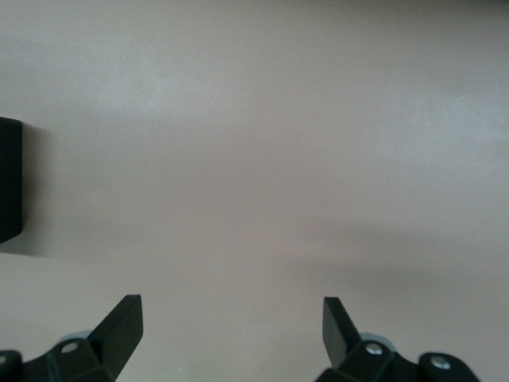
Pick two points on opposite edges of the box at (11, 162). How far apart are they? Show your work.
Physical size ≈ 22.0 cm
Endpoints: (11, 118), (11, 238)
Size in pixels = 238 − 118 = 120 px
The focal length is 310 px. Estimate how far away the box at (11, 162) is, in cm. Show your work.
Depth = focal length × physical size ÷ size in pixels = 310 × 22.0 ÷ 120 = 56.8 cm
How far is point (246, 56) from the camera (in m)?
0.536
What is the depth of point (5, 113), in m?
0.564
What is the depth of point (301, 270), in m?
0.594
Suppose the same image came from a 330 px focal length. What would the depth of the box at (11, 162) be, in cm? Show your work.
Depth = focal length × physical size ÷ size in pixels = 330 × 22.0 ÷ 120 = 60.5 cm
